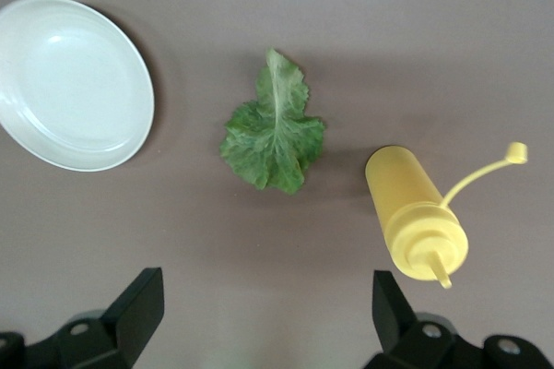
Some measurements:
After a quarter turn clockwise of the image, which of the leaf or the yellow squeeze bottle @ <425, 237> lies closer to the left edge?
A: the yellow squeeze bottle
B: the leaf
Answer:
A: the yellow squeeze bottle
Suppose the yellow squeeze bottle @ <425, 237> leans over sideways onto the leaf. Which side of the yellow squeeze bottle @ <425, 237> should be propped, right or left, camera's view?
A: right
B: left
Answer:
B: left
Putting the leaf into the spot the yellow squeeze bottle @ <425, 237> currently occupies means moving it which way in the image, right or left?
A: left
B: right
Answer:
B: right
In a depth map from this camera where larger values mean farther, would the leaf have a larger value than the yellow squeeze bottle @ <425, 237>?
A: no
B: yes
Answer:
B: yes
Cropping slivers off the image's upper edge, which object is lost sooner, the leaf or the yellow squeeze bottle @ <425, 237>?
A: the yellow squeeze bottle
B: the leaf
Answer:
B: the leaf
